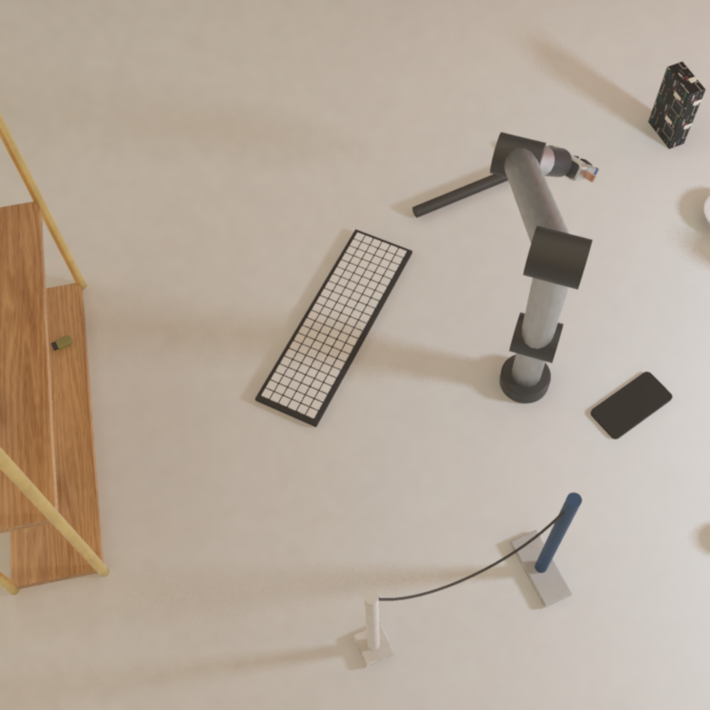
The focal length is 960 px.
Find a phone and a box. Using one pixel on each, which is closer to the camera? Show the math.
Phone: pixel (631, 405), depth ≈ 178.6 cm
Box: pixel (676, 104), depth ≈ 199.9 cm
Depths: 178.6 < 199.9
Closer: phone
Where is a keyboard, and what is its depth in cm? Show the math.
Position in the image: (334, 328)
Edges: (307, 310), (363, 341)
Size in pixels = √((363 − 307)² + (341 − 310)²) = 64 px
Actual size ≈ 12.9 cm
Distance from the camera = focal length × actual size / size in pixels = 960 × 12.9 / 64 = 193.5 cm
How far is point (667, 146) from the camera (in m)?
2.086
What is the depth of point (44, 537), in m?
1.686
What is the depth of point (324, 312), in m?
1.892
